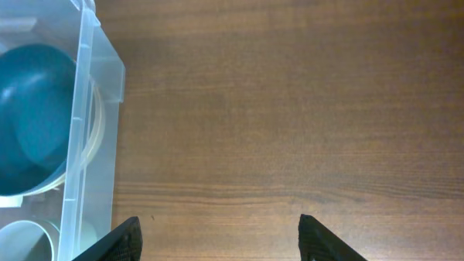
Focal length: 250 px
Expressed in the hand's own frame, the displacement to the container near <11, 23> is 27 cm to the left, 7 cm up and 28 cm forward.
